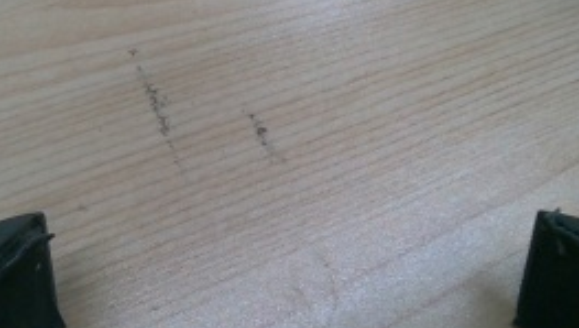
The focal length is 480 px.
| depth at the spot at <346, 106> (mm) | 124 |
| lens-to-spot at <128, 159> distance (mm) | 111 |
| the spot at <230, 282> vs the spot at <95, 3> closest | spot at <230, 282> |
| the spot at <271, 309> observed depth (mm) | 96 |
